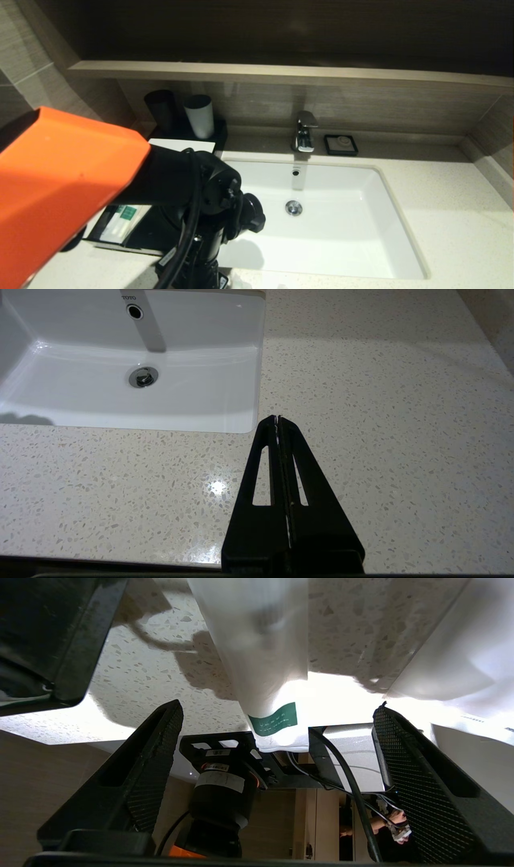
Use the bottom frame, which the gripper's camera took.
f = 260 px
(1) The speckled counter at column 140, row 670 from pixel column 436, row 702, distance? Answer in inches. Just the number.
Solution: 6
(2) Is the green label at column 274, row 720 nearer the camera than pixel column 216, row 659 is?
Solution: Nope
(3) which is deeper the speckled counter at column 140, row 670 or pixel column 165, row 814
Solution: pixel column 165, row 814
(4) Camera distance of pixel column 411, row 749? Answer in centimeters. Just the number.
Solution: 9
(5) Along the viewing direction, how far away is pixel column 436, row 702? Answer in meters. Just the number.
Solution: 0.12
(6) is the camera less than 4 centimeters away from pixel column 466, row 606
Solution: Nope
